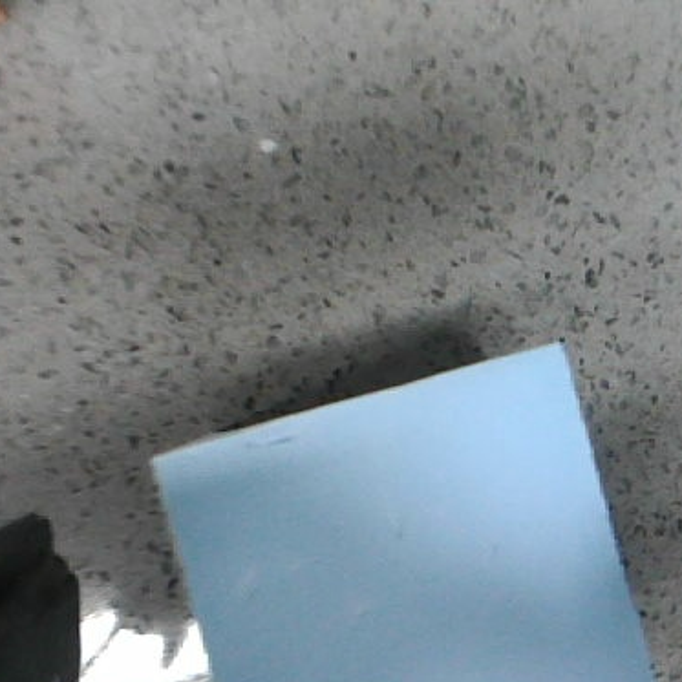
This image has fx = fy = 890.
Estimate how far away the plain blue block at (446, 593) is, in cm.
12.5
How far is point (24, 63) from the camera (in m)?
0.18
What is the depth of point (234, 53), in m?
0.18
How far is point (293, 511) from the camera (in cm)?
12.5
